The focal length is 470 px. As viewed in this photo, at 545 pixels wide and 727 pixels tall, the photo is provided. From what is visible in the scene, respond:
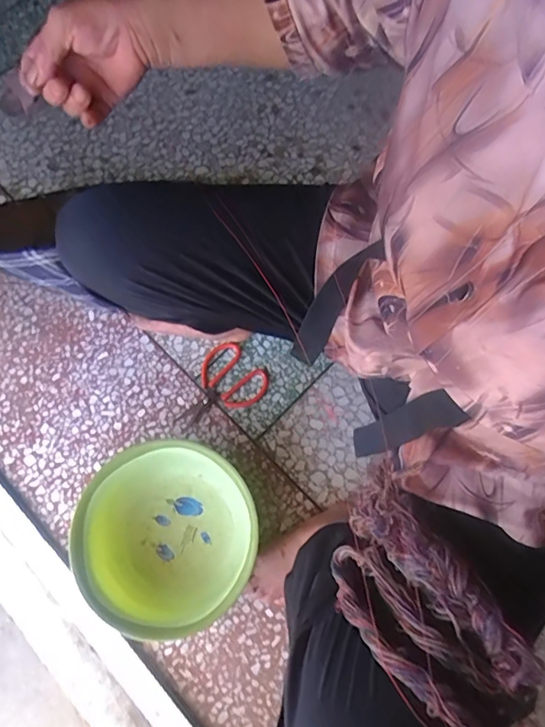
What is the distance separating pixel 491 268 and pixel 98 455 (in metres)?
0.735

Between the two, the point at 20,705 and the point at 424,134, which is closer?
the point at 424,134

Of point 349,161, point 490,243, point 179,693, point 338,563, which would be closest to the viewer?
point 490,243

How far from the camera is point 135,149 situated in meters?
1.004

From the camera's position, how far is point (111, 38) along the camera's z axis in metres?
0.410

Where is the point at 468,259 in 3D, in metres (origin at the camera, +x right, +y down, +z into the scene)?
(0.108, -0.057, 0.261)

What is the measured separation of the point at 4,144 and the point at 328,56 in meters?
0.872

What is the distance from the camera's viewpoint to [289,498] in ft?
2.570

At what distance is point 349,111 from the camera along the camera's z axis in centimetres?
101.5

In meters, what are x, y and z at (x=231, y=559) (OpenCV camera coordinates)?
(-0.065, 0.313, 0.758)

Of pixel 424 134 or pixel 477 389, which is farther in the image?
pixel 477 389

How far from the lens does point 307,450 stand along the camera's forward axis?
80.8 centimetres

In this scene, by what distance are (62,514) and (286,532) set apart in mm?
374

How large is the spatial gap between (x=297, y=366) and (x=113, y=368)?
335 millimetres

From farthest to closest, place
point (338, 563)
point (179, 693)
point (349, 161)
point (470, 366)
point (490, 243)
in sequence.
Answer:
point (349, 161) → point (179, 693) → point (338, 563) → point (470, 366) → point (490, 243)

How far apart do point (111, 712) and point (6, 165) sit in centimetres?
103.9

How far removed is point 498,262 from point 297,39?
0.311 m

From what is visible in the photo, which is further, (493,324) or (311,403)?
(311,403)

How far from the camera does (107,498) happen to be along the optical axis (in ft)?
2.550

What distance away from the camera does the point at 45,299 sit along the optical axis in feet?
2.947

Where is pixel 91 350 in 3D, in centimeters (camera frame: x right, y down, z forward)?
(-33.4, -2.5, 87.6)

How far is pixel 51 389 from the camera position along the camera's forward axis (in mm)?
856

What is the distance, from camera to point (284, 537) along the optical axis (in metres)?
0.748
